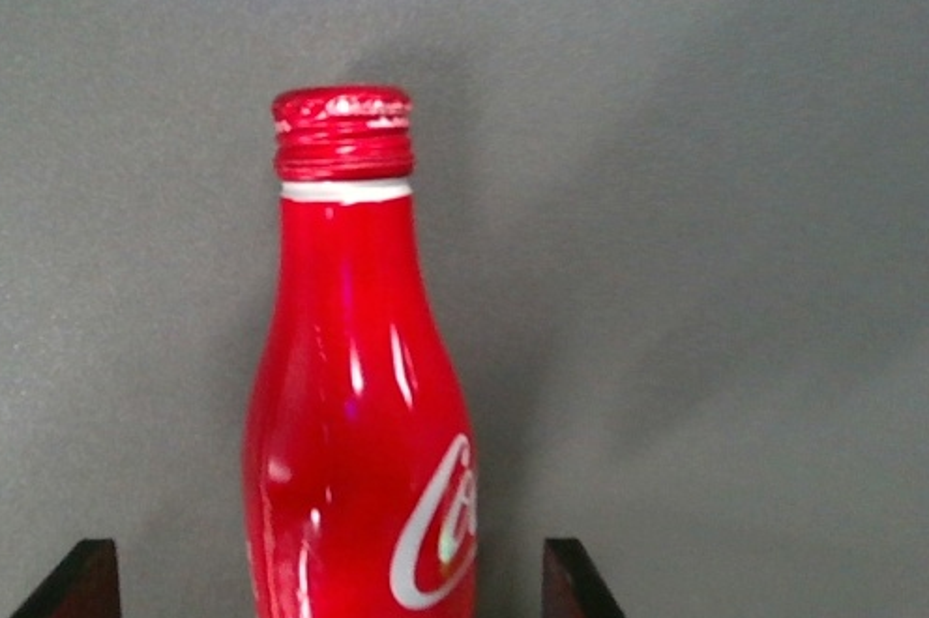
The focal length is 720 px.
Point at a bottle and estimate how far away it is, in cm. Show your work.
Location: (356, 444)
Edge pixels: (248, 419), (467, 419)
Size in the image = 467 - 248 = 219 px
Real size ~ 4.3 cm
Distance from the camera = focal length * real size / size in the image = 720 * 4.3 / 219 = 14.1 cm
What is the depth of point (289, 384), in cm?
13.4
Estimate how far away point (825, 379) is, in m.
0.182
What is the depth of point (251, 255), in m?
0.173
